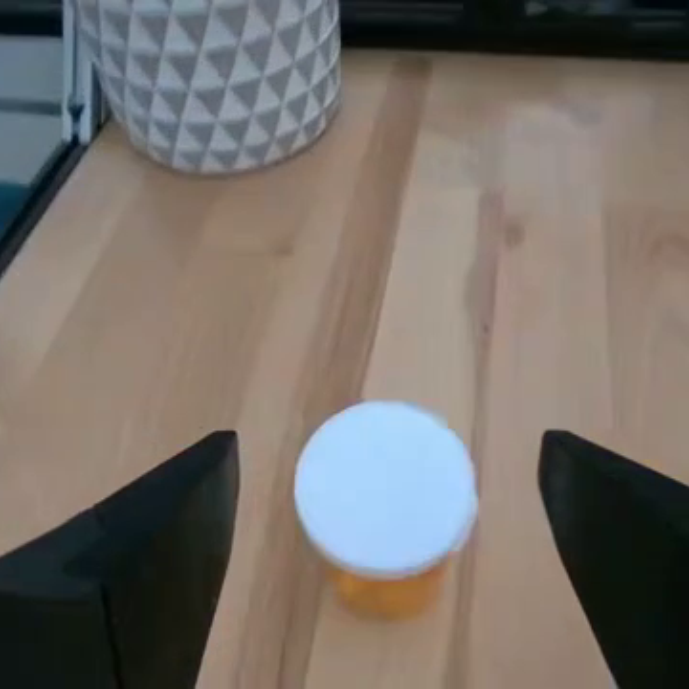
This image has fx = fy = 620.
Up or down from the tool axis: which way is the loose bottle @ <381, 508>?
Down.

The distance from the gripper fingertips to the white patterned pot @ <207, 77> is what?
Approximately 227 millimeters.

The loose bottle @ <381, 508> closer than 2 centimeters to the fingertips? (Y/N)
N

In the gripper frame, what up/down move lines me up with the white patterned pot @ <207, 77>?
72 millimeters up.

